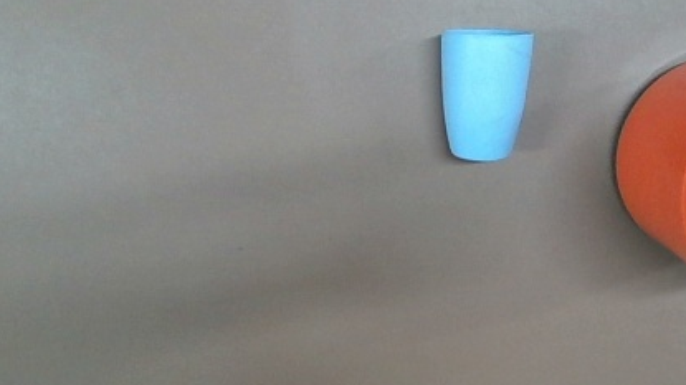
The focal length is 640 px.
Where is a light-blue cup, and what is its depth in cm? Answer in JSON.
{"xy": [483, 61], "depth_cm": 50.9}
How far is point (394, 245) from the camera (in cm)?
61.1
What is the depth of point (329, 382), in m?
0.647
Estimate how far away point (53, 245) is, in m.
0.613
